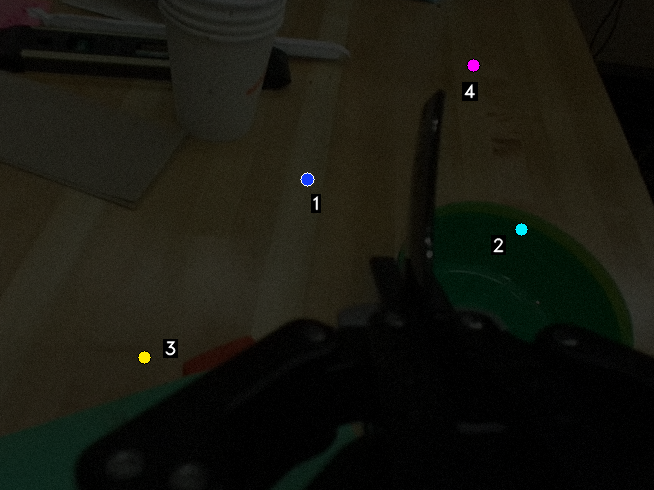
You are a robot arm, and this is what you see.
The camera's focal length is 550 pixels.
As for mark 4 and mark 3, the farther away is mark 4.
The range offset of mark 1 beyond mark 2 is 74 mm.
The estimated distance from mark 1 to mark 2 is 153 mm.
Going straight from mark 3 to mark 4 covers 426 mm.
